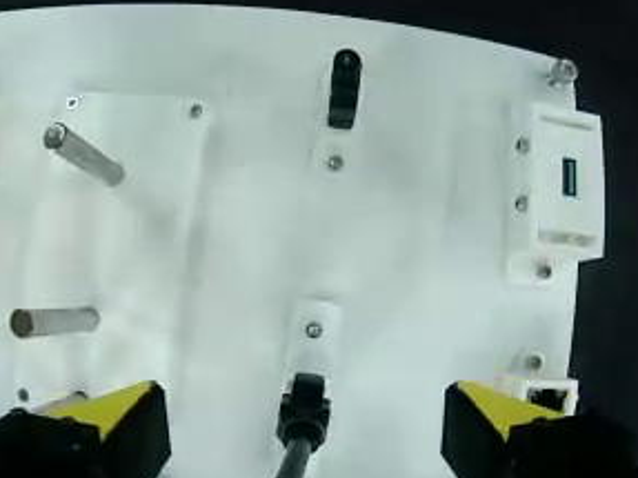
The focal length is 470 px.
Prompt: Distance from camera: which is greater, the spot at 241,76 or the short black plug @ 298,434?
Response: the spot at 241,76

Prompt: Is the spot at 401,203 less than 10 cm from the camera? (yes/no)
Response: no

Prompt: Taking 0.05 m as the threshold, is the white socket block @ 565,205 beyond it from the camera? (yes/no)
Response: yes

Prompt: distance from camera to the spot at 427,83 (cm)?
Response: around 15.6 cm

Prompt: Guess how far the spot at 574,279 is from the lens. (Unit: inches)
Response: around 5.7 in

